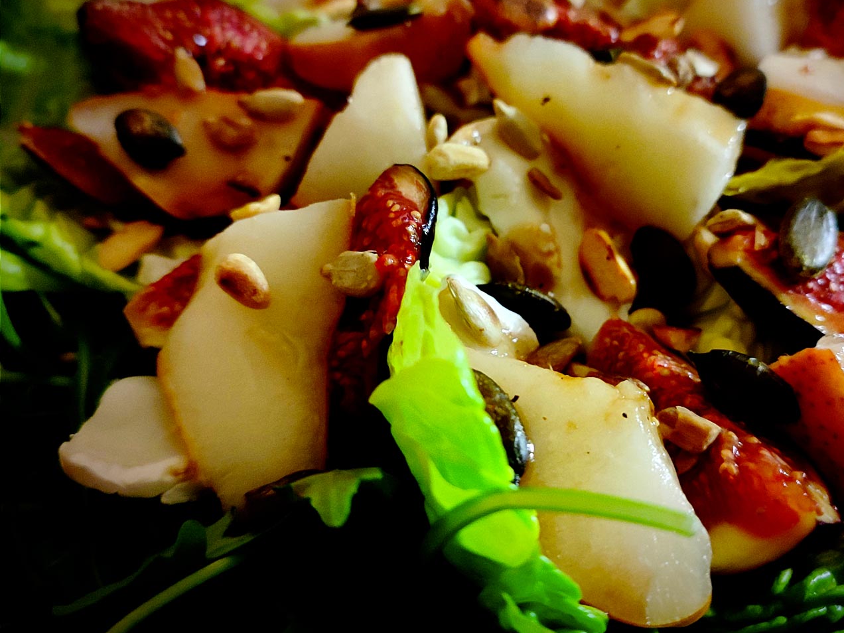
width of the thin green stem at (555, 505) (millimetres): 2
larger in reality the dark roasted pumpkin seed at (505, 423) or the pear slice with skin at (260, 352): pear slice with skin
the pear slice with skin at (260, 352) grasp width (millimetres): 19
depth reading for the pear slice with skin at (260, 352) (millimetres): 99
